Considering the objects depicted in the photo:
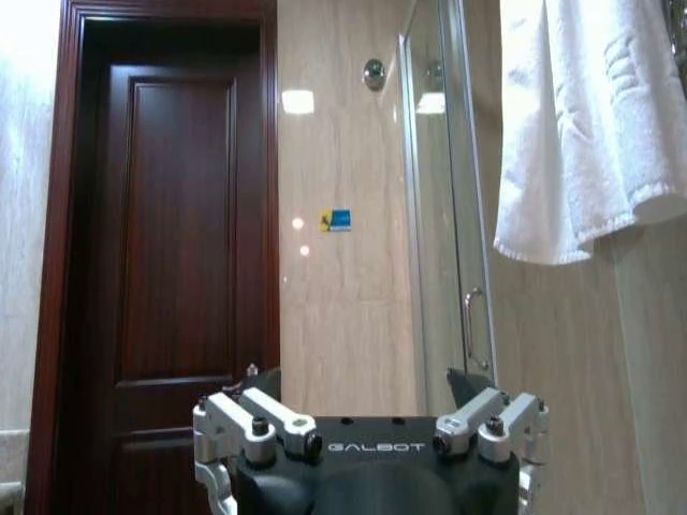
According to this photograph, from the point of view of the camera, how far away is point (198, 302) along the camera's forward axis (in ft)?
4.506

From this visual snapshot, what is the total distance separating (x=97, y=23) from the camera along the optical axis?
137.1 cm

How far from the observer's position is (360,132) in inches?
56.31

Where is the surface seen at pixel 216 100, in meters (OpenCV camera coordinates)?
(-0.562, -0.521, 1.493)

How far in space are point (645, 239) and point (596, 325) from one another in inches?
11.41

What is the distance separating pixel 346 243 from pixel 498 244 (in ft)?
2.327

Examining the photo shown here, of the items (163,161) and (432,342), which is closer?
(432,342)

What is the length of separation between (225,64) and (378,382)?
46.97 inches

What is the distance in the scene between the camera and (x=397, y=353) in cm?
132.4

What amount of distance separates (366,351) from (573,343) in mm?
792

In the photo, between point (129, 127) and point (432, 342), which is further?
point (129, 127)

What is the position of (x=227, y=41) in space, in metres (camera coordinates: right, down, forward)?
(-0.510, -0.703, 1.474)

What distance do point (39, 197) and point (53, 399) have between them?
552mm

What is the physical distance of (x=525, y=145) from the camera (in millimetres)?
701

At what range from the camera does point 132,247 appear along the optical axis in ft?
4.512

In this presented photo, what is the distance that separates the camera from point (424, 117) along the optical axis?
1.253 metres

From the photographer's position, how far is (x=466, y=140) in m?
0.950

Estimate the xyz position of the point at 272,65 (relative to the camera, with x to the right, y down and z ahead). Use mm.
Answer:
(-304, -597, 1411)

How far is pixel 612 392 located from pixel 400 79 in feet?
4.103

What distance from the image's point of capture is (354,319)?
1.327 meters
